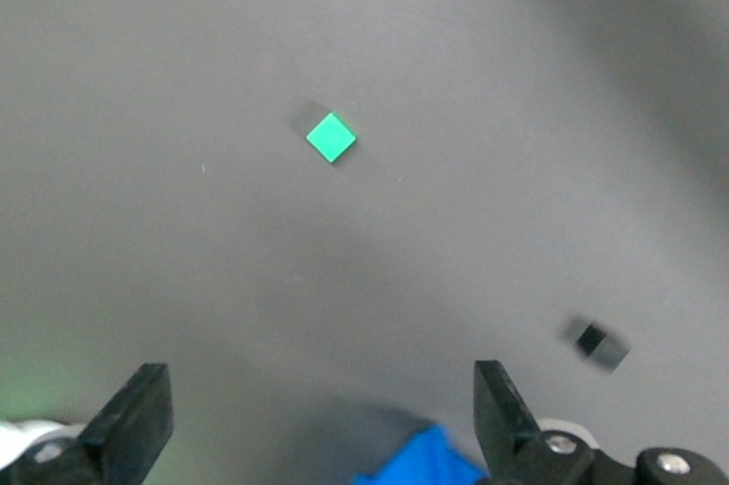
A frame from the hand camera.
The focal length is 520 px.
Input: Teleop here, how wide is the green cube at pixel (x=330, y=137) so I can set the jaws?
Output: 37 millimetres
